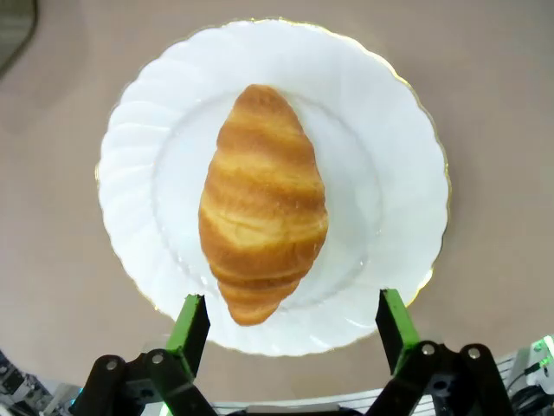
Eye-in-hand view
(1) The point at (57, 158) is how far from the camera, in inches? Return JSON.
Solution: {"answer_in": 7.9}
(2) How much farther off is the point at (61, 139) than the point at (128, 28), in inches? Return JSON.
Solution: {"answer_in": 1.4}
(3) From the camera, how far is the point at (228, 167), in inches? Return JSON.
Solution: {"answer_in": 5.7}
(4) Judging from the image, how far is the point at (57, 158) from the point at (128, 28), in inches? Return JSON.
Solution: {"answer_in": 4.6}
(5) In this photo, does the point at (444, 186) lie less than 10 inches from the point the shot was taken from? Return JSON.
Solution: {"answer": true}
